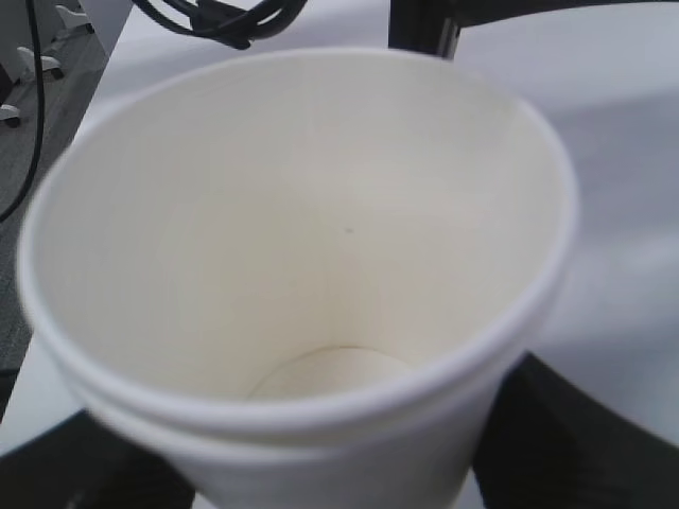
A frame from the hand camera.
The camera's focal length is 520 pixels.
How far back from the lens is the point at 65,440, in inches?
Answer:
about 2.9 in
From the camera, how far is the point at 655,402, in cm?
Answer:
about 17.2 cm
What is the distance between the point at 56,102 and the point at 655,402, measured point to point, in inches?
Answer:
about 79.2 in
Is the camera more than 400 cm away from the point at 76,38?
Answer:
nope
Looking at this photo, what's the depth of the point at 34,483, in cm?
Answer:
about 6.5 cm
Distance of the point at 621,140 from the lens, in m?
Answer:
about 0.269 m
